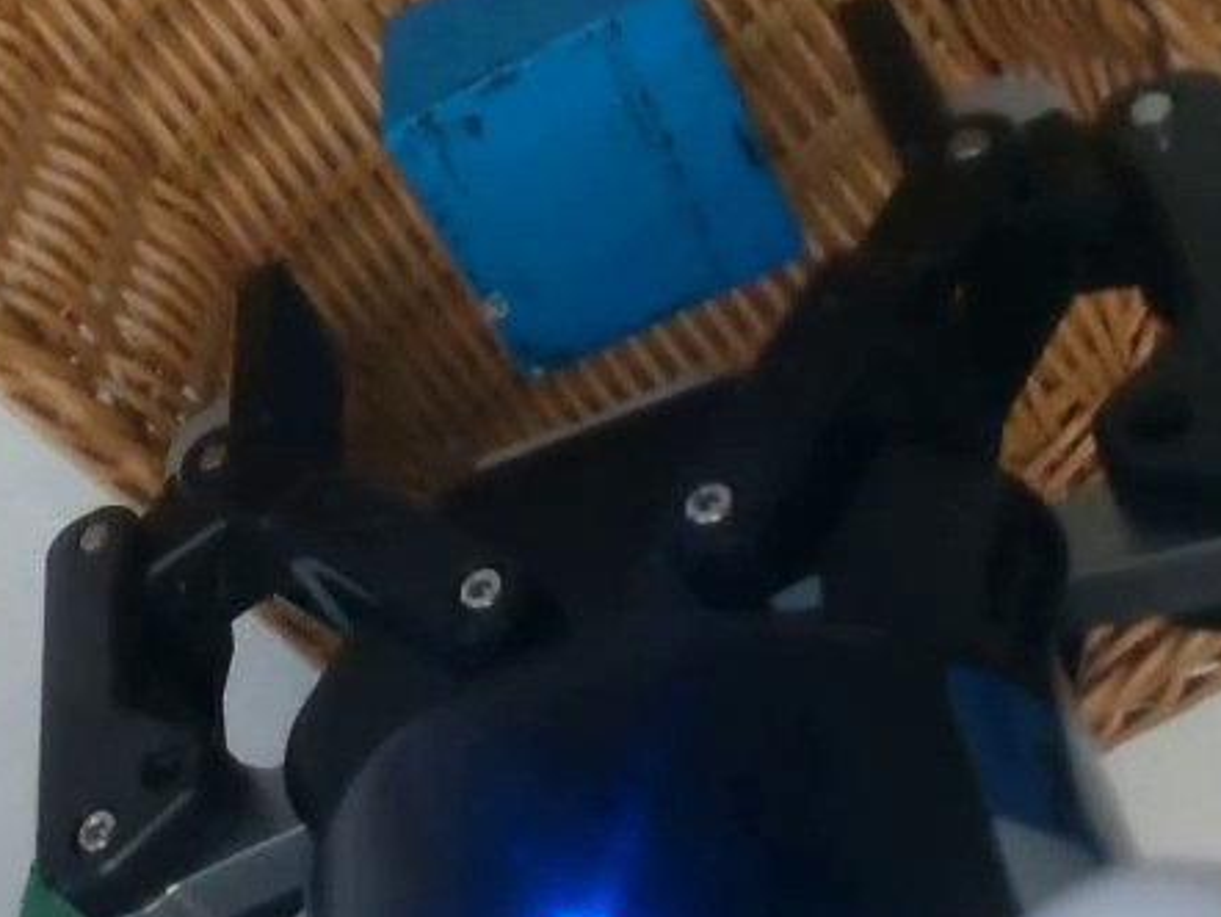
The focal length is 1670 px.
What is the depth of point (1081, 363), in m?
0.33
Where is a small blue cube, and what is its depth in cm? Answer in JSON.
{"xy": [567, 122], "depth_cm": 24.7}
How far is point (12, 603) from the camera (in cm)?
38.8
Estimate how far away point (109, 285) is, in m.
0.29
